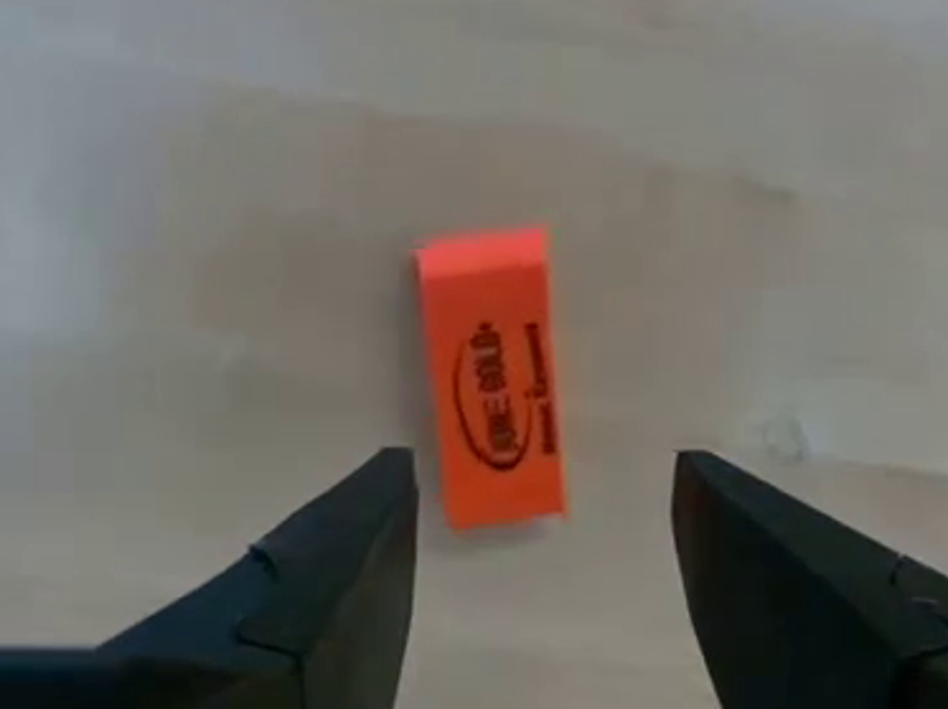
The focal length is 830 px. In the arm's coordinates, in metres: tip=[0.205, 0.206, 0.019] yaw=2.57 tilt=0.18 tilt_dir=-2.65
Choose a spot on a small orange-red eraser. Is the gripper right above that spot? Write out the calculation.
Small orange-red eraser: pixel (491, 379)
Going straight down, the gripper lands at: (532, 428)
Gap right in the picture ≈ -0.007 m
Gap up in the picture ≈ 0.009 m
Picture right, in the arm's axes = (cos(yaw), sin(yaw)) = (cos(2.57), sin(2.57)) = (-0.841, 0.541)
Picture up, in the arm's axes = (-sin(yaw), cos(yaw)) = (-0.541, -0.841)
Move = gap right × picture right + gap up × picture up = -0.007 × (-0.841, 0.541) + 0.009 × (-0.541, -0.841) = (0.001, -0.011) m
Goal = tip + move = (0.205, 0.206) + (0.001, -0.011) = (0.206, 0.195) m
Distance to move = √(0.001² + (-0.011)²) = 0.011 m
Lined up (within 0.02 m)? 0.011 < 0.02, so yes
